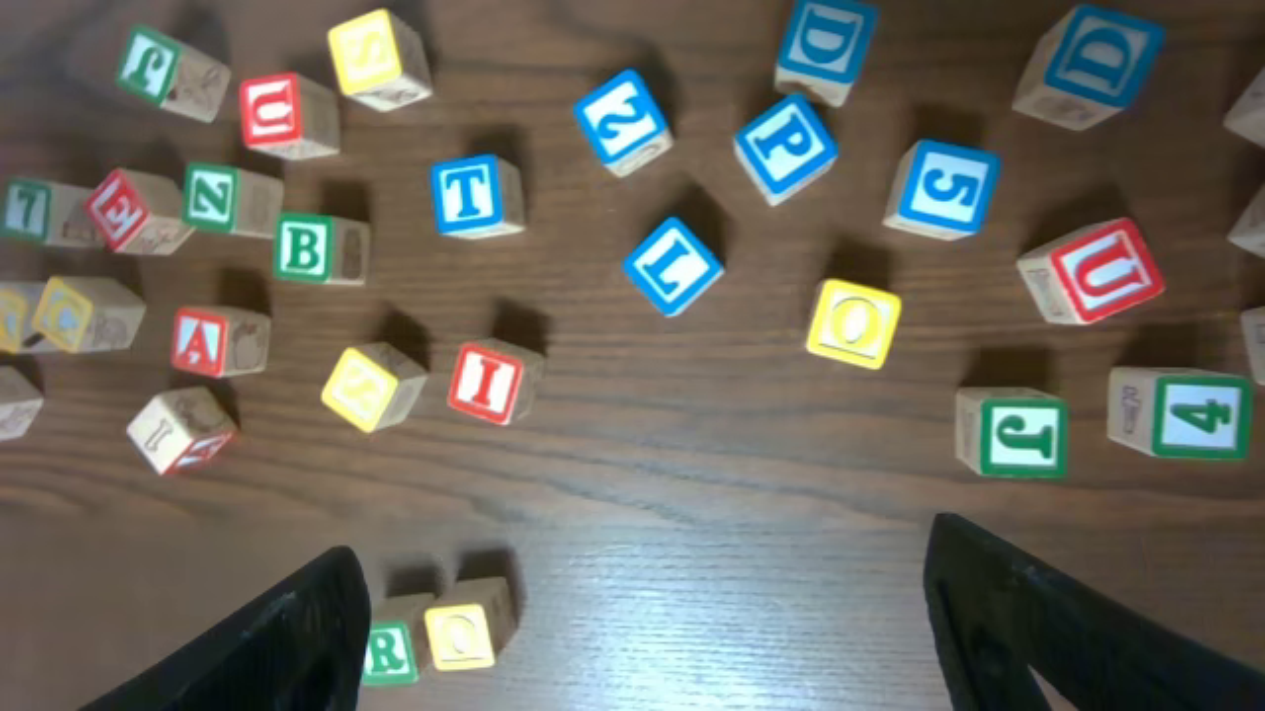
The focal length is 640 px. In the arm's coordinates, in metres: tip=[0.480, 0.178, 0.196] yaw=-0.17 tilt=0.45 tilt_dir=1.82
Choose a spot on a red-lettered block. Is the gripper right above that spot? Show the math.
Red-lettered block: at (1092, 275)
Going straight down, the gripper lands at: (713, 418)
Gap right in the image ≈ 0.140 m
Gap up in the image ≈ 0.061 m
Image right, in the arm's axes = (cos(yaw), sin(yaw)) = (cos(-0.17), sin(-0.17)) = (0.986, -0.169)
Image up, in the arm's axes = (-sin(yaw), cos(yaw)) = (0.169, 0.986)
Move = gap right * image right + gap up * image up = 0.140 * (0.986, -0.169) + 0.061 * (0.169, 0.986) = (0.148, 0.036) m
New position = tip + move = (0.480, 0.178) + (0.148, 0.036) = (0.628, 0.214) m
Length of the move = sqrt(0.148^2 + 0.036^2) = 0.152 m
Lined up (within 0.02 m)? 0.152 >= 0.02, so no
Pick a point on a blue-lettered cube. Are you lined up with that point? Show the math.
Blue-lettered cube: at (945, 176)
Going straight down, the gripper lands at: (713, 418)
Gap right in the image ≈ 0.089 m
Gap up in the image ≈ 0.098 m
Image right, in the arm's axes = (cos(yaw), sin(yaw)) = (cos(-0.17), sin(-0.17)) = (0.986, -0.169)
Image up, in the arm's axes = (-sin(yaw), cos(yaw)) = (0.169, 0.986)
Move = gap right * image right + gap up * image up = 0.089 * (0.986, -0.169) + 0.098 * (0.169, 0.986) = (0.104, 0.082) m
New position = tip + move = (0.480, 0.178) + (0.104, 0.082) = (0.584, 0.260) m
Length of the move = sqrt(0.104^2 + 0.082^2) = 0.132 m
Lined up (within 0.02 m)? 0.132 >= 0.02, so no
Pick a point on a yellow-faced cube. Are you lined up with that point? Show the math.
Yellow-faced cube: at (858, 309)
Going straight down, the gripper lands at: (713, 418)
Gap right in the image ≈ 0.058 m
Gap up in the image ≈ 0.048 m
Image right, in the arm's axes = (cos(yaw), sin(yaw)) = (cos(-0.17), sin(-0.17)) = (0.986, -0.169)
Image up, in the arm's axes = (-sin(yaw), cos(yaw)) = (0.169, 0.986)
Move = gap right * image right + gap up * image up = 0.058 * (0.986, -0.169) + 0.048 * (0.169, 0.986) = (0.065, 0.038) m
New position = tip + move = (0.480, 0.178) + (0.065, 0.038) = (0.545, 0.216) m
Length of the move = sqrt(0.065^2 + 0.038^2) = 0.075 m
Lined up (within 0.02 m)? 0.075 >= 0.02, so no
